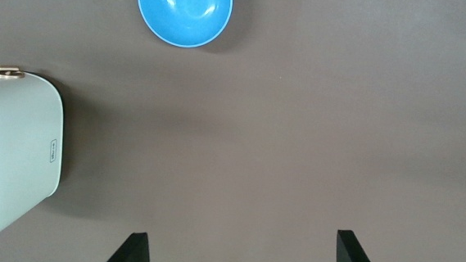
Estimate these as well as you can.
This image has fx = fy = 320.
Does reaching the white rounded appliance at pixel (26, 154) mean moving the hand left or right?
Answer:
left
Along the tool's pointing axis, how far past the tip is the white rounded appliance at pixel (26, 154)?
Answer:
11.5 in
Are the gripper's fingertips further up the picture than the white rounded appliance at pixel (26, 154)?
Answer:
no
